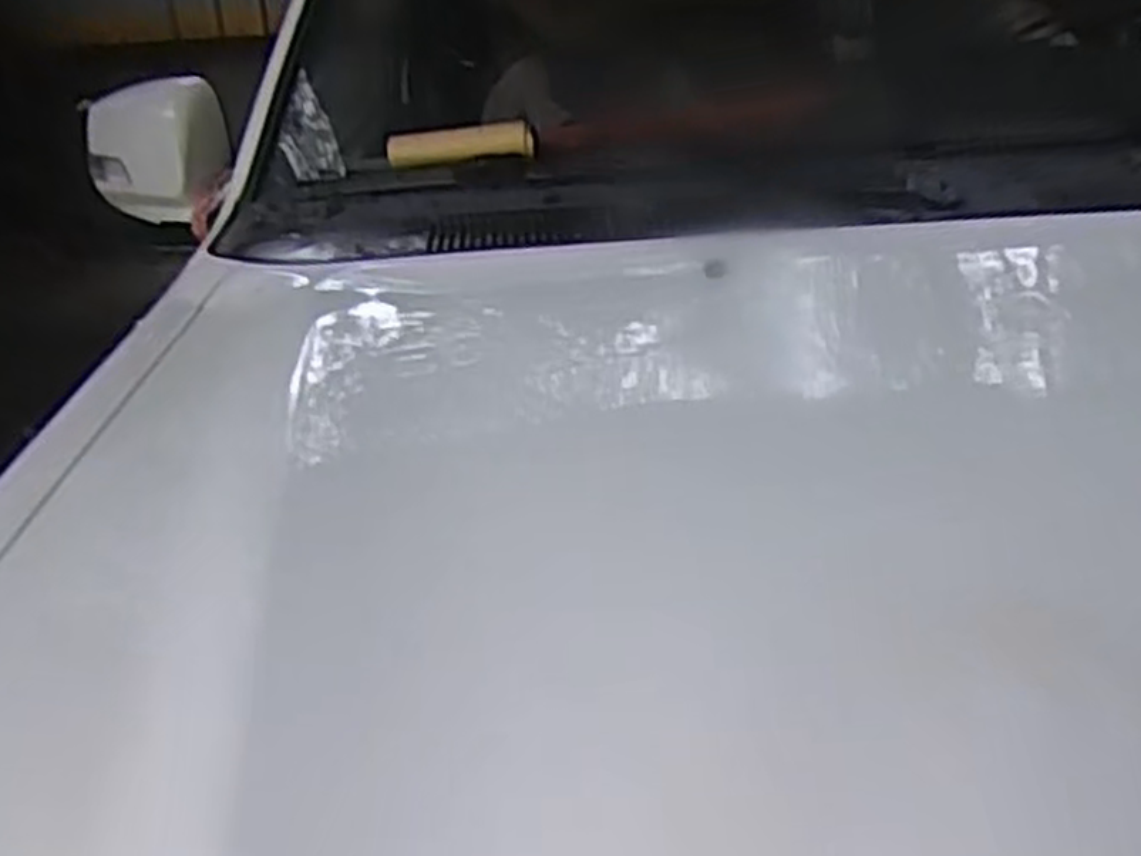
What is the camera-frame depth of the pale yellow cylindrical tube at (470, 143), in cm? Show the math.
Edge pixels: (385, 150), (534, 137)
Actual size across the line of sight ≈ 15.0 cm
Size in pixels = √((534 − 385)² + (150 − 137)²) = 150 px
Focal length ≈ 1130 px
Depth = focal length × actual size / size in pixels = 1130 × 15.0 / 150 = 113.0 cm
